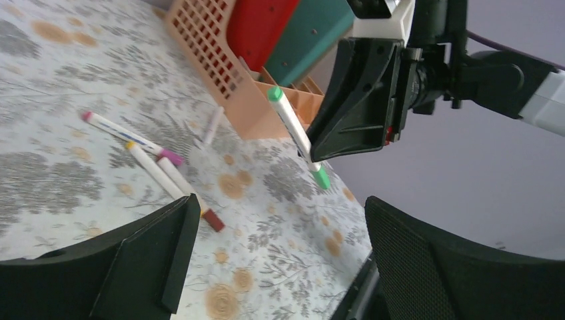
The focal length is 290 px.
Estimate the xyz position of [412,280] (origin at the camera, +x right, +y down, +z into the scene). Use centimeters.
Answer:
(4.2, 3.8, 9.3)

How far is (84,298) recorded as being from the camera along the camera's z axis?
6.5 cm

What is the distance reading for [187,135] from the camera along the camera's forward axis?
436 mm

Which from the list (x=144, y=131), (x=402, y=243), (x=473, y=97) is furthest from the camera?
(x=144, y=131)

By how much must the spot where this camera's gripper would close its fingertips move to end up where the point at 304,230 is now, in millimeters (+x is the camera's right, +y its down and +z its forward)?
(38, 96, 342)

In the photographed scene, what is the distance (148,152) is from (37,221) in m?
0.144

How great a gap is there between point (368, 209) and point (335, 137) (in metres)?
0.124

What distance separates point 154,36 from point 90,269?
59.1 cm

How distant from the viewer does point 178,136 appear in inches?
16.68

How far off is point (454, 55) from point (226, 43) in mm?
380

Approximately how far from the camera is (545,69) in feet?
0.914

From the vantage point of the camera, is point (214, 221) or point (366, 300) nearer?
point (214, 221)

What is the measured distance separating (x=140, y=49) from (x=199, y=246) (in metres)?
0.368

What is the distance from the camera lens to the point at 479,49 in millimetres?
598

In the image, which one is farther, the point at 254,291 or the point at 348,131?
the point at 254,291

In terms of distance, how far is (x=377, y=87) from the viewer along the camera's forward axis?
0.260 metres

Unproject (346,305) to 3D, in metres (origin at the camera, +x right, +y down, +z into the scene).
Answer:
(0.096, 0.220, 0.441)

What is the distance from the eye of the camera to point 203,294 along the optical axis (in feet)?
0.977

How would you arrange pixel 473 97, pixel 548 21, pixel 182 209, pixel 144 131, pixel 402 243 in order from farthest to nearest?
pixel 548 21
pixel 144 131
pixel 473 97
pixel 182 209
pixel 402 243

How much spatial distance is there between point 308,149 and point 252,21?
34.7 cm

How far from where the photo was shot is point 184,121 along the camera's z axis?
1.490 feet

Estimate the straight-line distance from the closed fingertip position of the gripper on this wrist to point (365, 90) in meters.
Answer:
0.153

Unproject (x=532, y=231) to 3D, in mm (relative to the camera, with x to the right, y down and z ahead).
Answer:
(548, 151, 624)

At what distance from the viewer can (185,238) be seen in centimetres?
12.8

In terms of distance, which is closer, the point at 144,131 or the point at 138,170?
the point at 138,170

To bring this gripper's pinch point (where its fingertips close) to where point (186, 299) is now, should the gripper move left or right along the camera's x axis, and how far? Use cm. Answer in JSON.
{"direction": "left", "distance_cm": 9.5}

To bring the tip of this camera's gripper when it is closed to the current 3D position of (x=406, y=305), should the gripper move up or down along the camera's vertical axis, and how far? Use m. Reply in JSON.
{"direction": "down", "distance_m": 0.030}
